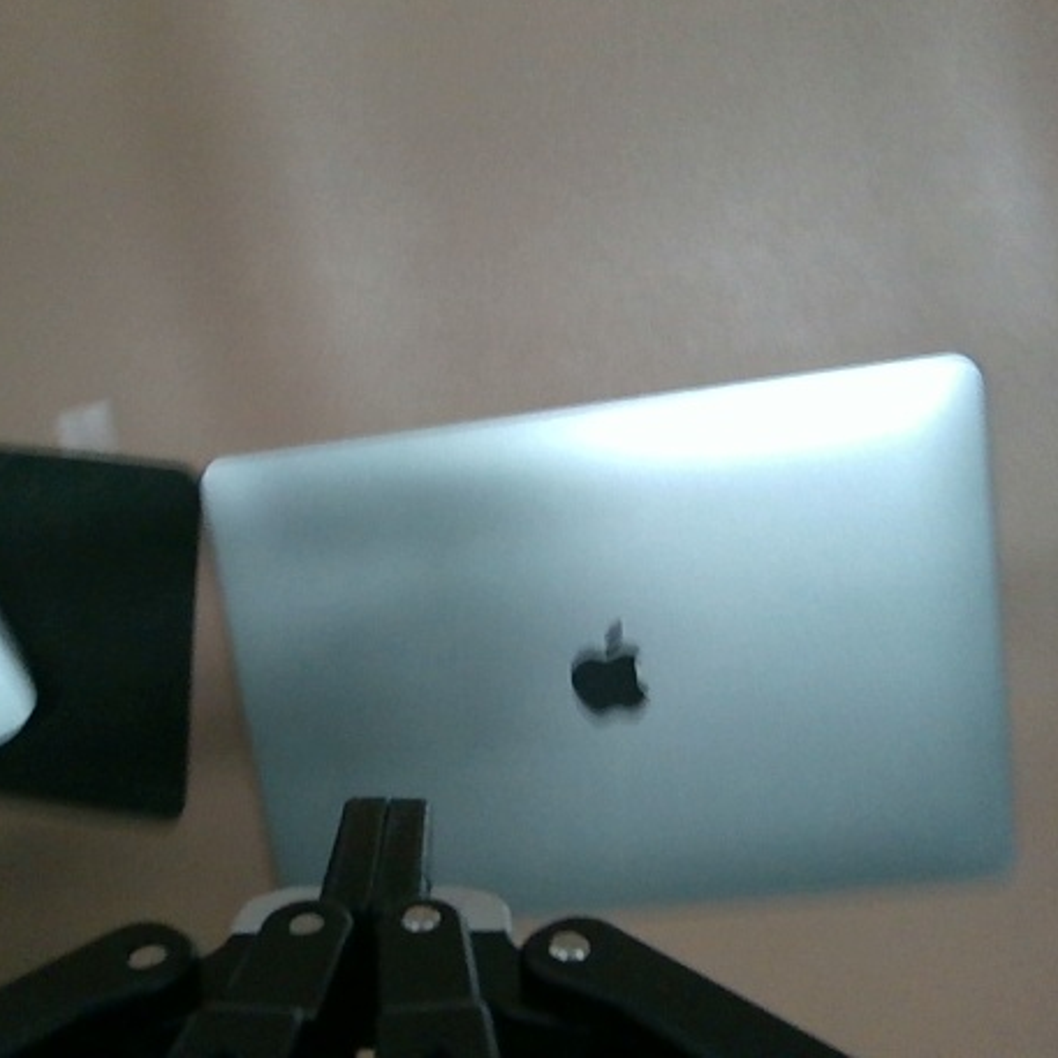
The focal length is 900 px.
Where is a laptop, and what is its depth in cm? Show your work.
Position in the image: (665, 642)
Edge pixels: (238, 687), (998, 611)
Span in the image = sqrt((998 - 238)**2 + (687 - 611)**2) = 764 px
Actual span ~ 30.7 cm
Distance = focal length * actual span / span in the image = 900 * 30.7 / 764 = 36.2 cm
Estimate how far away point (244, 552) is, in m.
0.37
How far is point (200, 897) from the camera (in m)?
0.40
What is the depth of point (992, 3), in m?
0.32
